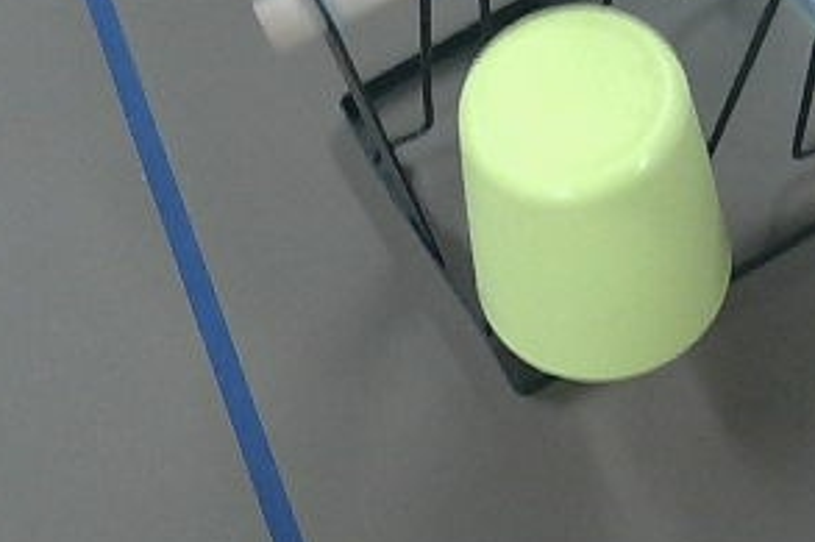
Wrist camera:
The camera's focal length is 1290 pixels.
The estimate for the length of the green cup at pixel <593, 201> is 9.7cm.
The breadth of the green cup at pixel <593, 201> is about 6.2cm.
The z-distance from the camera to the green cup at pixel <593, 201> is 30.6cm.
